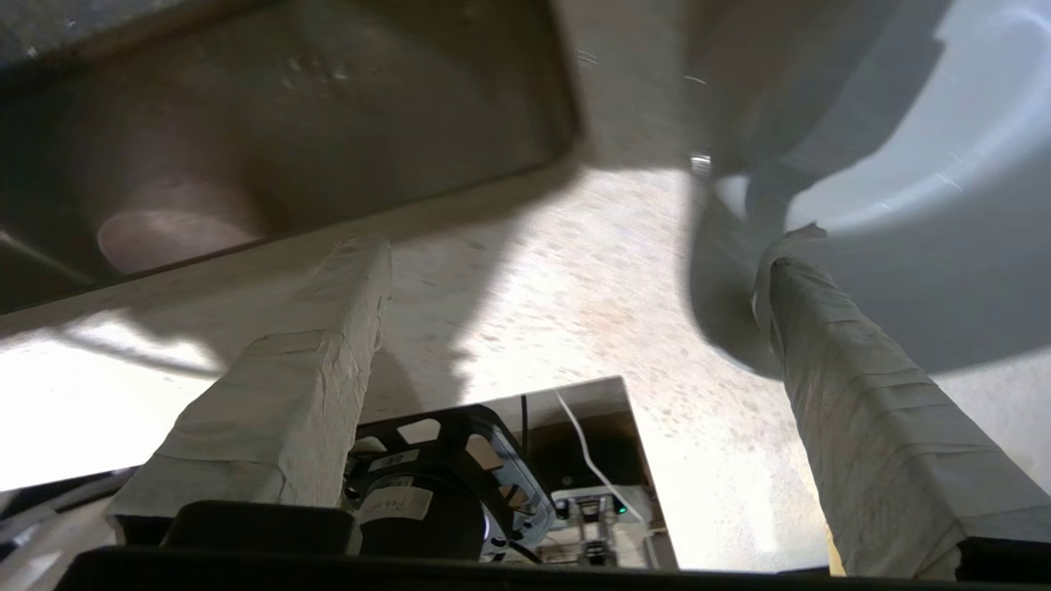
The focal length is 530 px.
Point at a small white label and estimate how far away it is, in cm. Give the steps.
Location: (396, 501)
Edge pixels: (361, 506), (429, 502)
Span in pixels = √((429 - 361)² + (506 - 502)²) = 68 px
True span ≈ 4.4 cm
Distance from the camera = focal length × true span / span in pixels = 530 × 4.4 / 68 = 34.3 cm
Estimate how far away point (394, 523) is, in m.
0.319
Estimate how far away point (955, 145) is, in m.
0.141
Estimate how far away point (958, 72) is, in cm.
12.8
